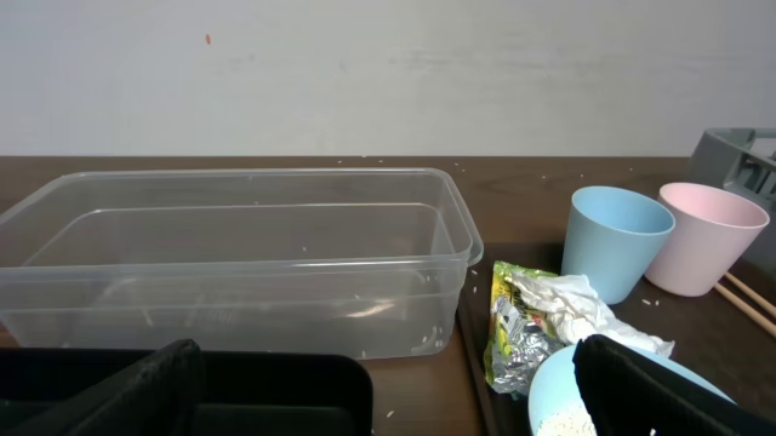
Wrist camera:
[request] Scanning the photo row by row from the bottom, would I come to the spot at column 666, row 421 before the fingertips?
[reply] Yep.
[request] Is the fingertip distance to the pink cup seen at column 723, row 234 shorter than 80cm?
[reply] Yep
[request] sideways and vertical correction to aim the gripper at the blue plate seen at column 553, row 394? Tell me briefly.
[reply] 9.4cm to the right and 11.7cm down, roughly.
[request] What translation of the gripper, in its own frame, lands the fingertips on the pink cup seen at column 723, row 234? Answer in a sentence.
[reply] You'd move 25.6cm to the right, 7.1cm down and 19.4cm forward.
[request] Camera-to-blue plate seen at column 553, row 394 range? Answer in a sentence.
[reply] It's roughly 22.4cm from the lens.
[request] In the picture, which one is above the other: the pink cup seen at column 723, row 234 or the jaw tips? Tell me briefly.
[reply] The pink cup seen at column 723, row 234 appears above the jaw tips in the picture.
